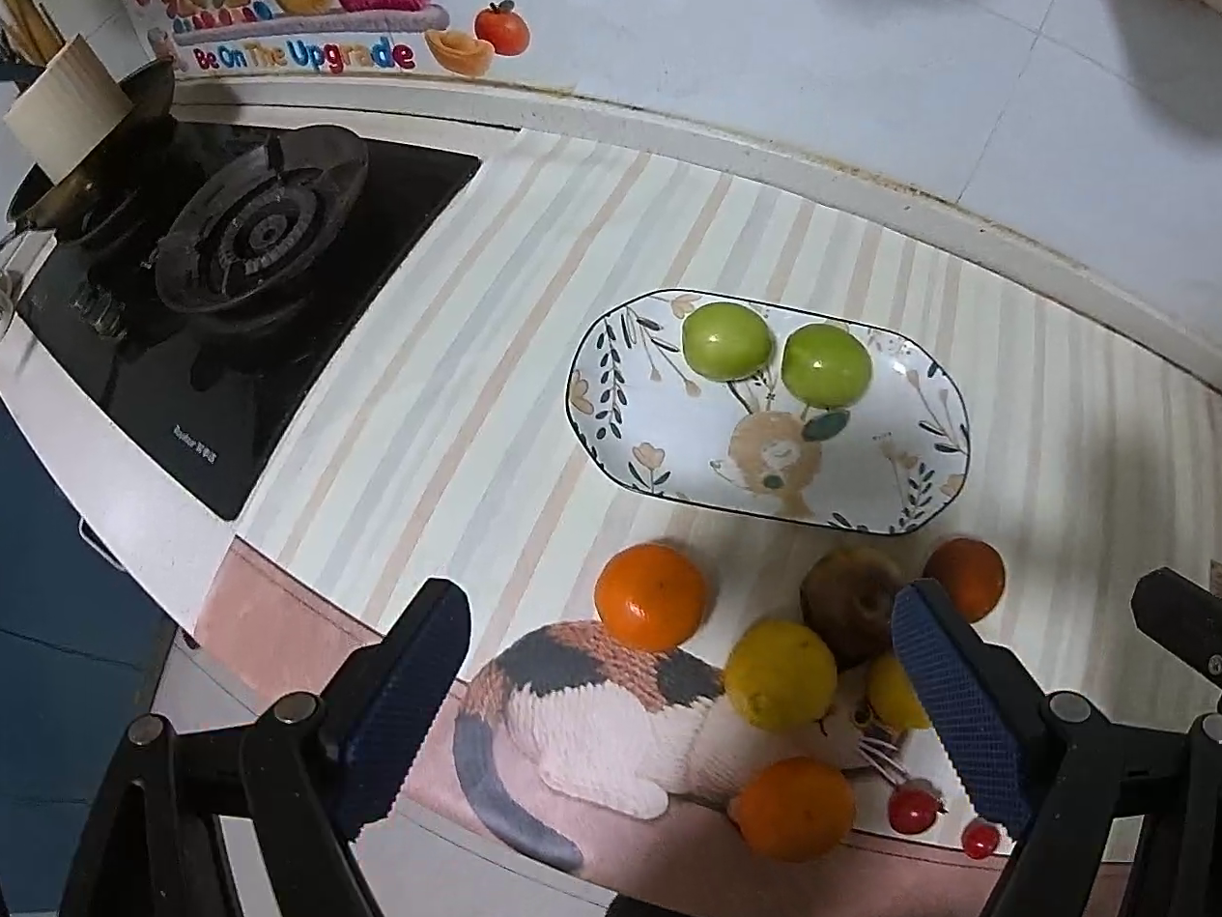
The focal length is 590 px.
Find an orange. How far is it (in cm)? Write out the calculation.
Position in the image: (650, 592)
Endpoints: (621, 552), (681, 642)
Span in the image = √((681 − 621)² + (642 − 552)²) = 108 px
Physical span ≈ 6.0 cm
Distance = focal length × physical span / span in the image = 590 × 6.0 / 108 = 32.8 cm
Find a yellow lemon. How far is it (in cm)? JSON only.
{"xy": [779, 675], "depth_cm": 28.1}
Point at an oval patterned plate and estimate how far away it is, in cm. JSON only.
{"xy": [875, 466], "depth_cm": 39.1}
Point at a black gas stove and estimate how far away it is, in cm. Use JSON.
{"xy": [199, 300], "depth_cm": 39.8}
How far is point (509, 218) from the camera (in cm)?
48.7
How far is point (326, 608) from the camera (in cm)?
33.4
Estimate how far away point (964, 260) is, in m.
0.496
